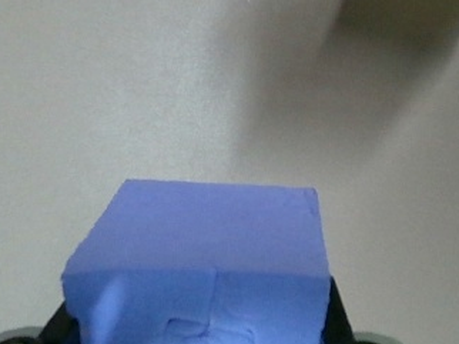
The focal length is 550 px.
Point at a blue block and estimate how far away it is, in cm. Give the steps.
Location: (198, 281)
Edges: (70, 312), (325, 312)
Size in the image = 325 − 70 = 255 px
Actual size ≈ 6.0 cm
Depth = focal length × actual size / size in the image = 550 × 6.0 / 255 = 12.9 cm
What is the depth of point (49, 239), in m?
0.323
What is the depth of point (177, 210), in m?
0.160
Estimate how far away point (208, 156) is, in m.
0.298
